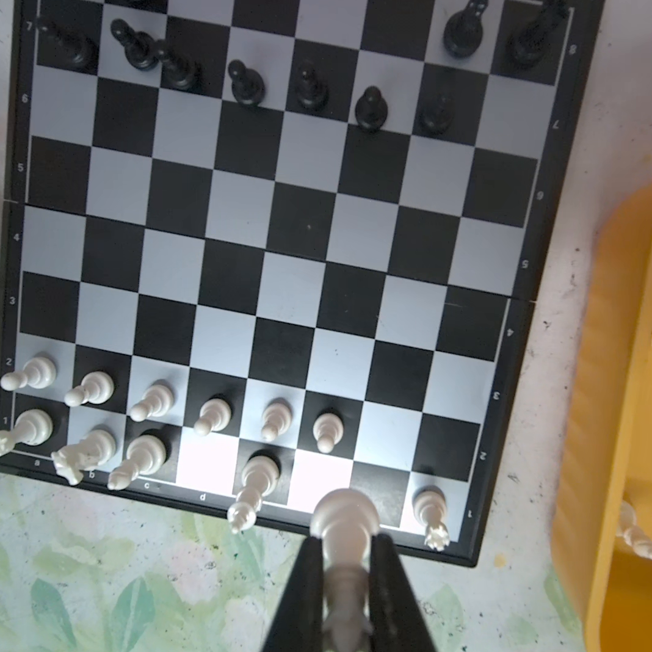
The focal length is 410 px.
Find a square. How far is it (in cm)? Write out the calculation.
Pixel: (400, 3)
Opposite edges: (365, 12), (430, 23)
Size in the image = √((430 − 365)² + (23 − 12)²) = 66 px
Actual size ≈ 3.1 cm
Distance = focal length × actual size / size in the image = 410 × 3.1 / 66 = 19.3 cm
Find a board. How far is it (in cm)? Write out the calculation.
Pixel: (249, 254)
Opposite edges: (7, 171), (540, 274)
Size in the image = √((540 − 7)² + (274 − 171)²) = 543 px
Actual size ≈ 27.7 cm
Distance = focal length × actual size / size in the image = 410 × 27.7 / 543 = 20.9 cm
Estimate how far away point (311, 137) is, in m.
0.204
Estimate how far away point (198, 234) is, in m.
0.212
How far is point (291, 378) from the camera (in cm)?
21.9
